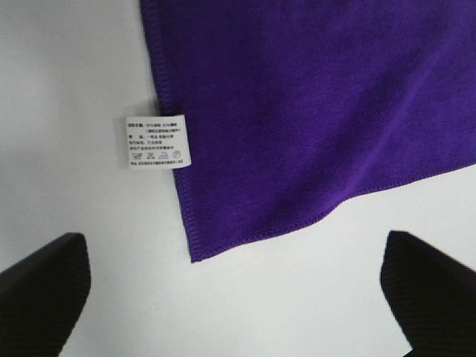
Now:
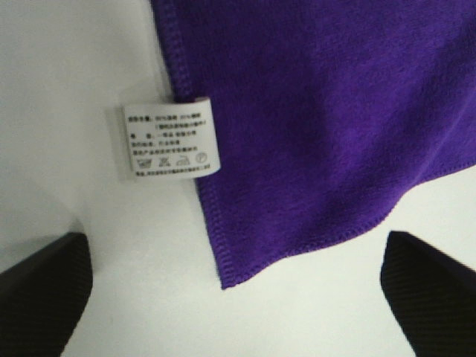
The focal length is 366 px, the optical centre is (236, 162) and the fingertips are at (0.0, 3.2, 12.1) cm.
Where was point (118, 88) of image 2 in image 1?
[123, 105]
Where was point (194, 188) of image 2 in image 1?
[172, 179]
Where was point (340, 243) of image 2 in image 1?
[286, 234]
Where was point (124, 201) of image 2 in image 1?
[121, 184]
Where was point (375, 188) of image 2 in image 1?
[312, 191]
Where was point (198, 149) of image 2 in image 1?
[174, 148]
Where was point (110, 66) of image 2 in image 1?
[119, 91]
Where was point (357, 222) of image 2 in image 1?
[298, 218]
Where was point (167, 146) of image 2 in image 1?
[153, 144]
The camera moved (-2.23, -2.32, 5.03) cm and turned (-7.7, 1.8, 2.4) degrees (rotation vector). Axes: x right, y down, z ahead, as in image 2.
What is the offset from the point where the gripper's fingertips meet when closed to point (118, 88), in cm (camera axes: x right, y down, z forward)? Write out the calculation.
Match in image 1: (123, 105)
Lens distortion: small
Corrected for the turn = (123, 105) rotated by (7.7, -1.8, -2.4) degrees = (103, 58)
Shift in y = 58 - 88 = -30 px
Pixels from centre = 58 - 162 = -104 px
Depth = (focal length · move down - pixels from centre · move ahead) / shift = (366 · (-2.32) - (-104) · 5.03) / (-30) = (-849.12 - (-523.12)) / (-30) = -326 / (-30) = 10.9 cm
Right of the camera = (x - centre x) · depth / focal length = (118 - 236) · 10.9 / 366 = -3.5 cm
Down from the camera = (y - centre y) · depth / focal length = (88 - 162) · 10.9 / 366 = -2.2 cm
From the fingertips = (right, down, depth) - fingertips = (-3.5, -2.2, 10.9) - (0.0, 3.2, 12.1) = (-3.5, -5.4, -1.2) cm
If I closed now, would that point be between the fingertips? no
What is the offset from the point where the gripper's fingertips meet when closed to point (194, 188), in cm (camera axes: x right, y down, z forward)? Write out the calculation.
Match in image 1: (172, 179)
Lens distortion: small
Corrected for the turn = (172, 179) rotated by (7.7, -1.8, -2.4) degrees = (160, 133)
Shift in y = 133 - 188 = -55 px
Pixels from centre = 133 - 162 = -29 px
Depth = (focal length · move down - pixels from centre · move ahead) / shift = (366 · (-2.32) - (-29) · 5.03) / (-55) = (-849.12 - (-145.87)) / (-55) = -703.25 / (-55) = 12.8 cm
Right of the camera = (x - centre x) · depth / focal length = (194 - 236) · 12.8 / 366 = -1.5 cm
Down from the camera = (y - centre y) · depth / focal length = (188 - 162) · 12.8 / 366 = 0.9 cm
From the fingertips = (right, down, depth) - fingertips = (-1.5, 0.9, 12.8) - (0.0, 3.2, 12.1) = (-1.5, -2.3, 0.7) cm
If I closed now, would that point be between the fingertips? no
